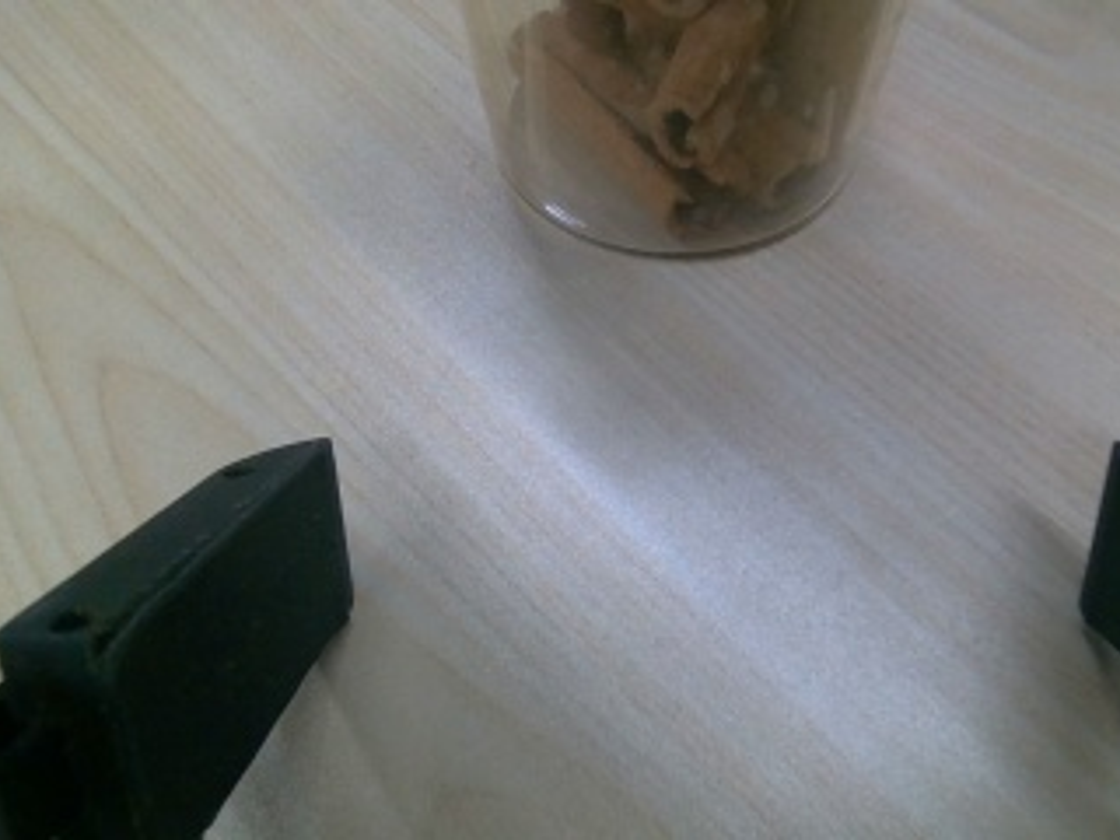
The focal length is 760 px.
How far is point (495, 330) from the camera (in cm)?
11.5
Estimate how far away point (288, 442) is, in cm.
10.6
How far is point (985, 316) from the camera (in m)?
0.116
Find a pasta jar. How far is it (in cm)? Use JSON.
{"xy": [677, 106], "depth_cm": 9.8}
